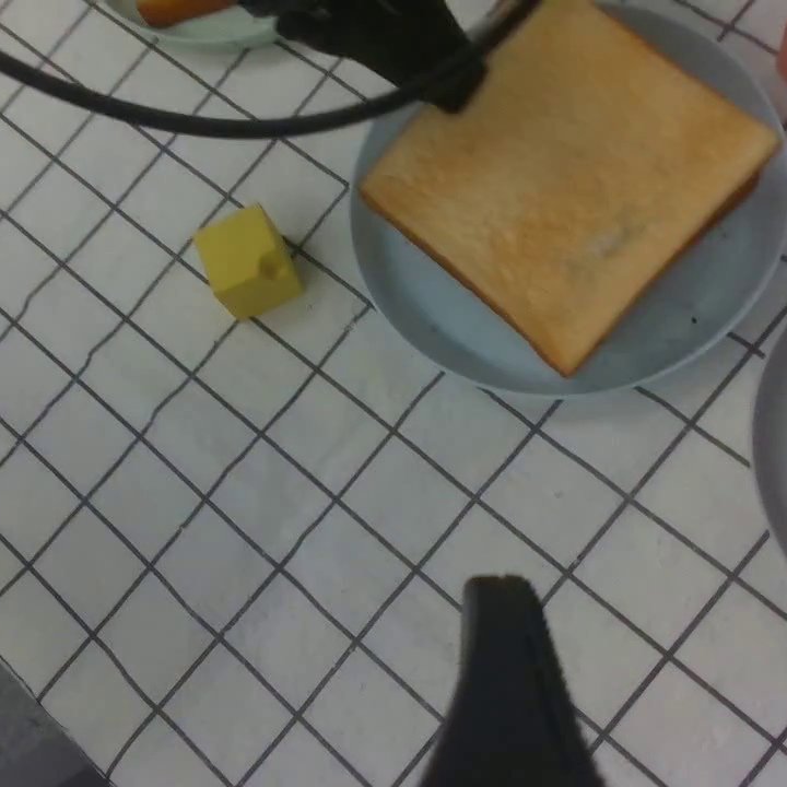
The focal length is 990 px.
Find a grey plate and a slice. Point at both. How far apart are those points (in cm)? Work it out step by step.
Grey plate: pixel (688, 309), depth ≈ 42.3 cm
Slice: pixel (552, 189), depth ≈ 40.7 cm
Gap in the image plane ≈ 7.8 cm
Depth gap = 42.3 - 40.7 = 1.6 cm
Total distance = sqrt(gap in the image plane^2 + depth gap^2) = sqrt(7.8^2 + 1.6^2) = 8.0 cm
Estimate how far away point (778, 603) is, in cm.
38.5
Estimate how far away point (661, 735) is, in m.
0.384
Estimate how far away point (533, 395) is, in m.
0.412
